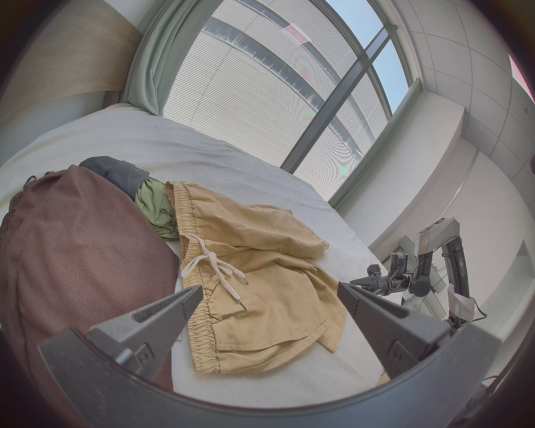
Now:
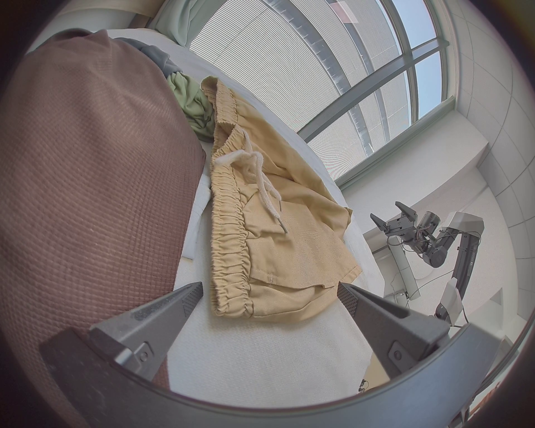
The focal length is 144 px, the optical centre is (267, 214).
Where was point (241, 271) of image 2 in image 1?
[209, 346]
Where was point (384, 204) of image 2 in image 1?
[385, 208]
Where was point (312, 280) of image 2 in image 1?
[278, 339]
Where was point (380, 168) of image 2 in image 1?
[370, 174]
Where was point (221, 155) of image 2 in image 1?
[184, 267]
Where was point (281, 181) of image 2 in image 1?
[247, 255]
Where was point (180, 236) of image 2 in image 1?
hidden
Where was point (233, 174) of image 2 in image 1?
[199, 273]
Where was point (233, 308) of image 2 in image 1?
[205, 368]
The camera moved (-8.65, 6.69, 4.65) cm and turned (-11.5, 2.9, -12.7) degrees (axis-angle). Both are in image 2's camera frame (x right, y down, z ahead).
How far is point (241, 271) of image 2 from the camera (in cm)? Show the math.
Same point in image 1: (209, 346)
Lens distortion: too large to triangulate
Depth by eye ≈ 10.4 cm
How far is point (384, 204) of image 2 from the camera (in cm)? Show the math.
Same point in image 1: (385, 208)
Lens distortion: too large to triangulate
Depth by eye ≈ 162.4 cm
